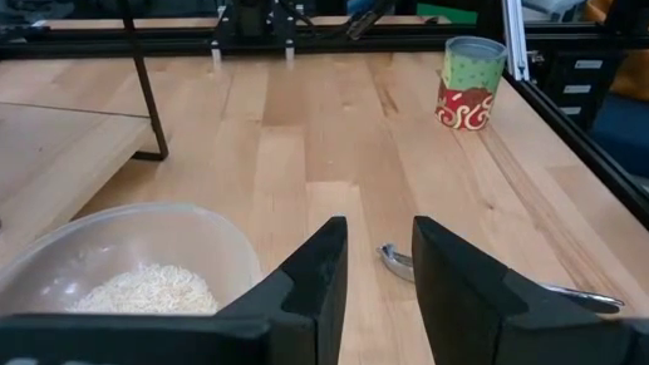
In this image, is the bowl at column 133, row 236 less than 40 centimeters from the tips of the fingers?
Yes.
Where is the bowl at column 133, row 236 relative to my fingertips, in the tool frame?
Left 15.0 centimeters / down 8.5 centimeters / forward 14.2 centimeters.
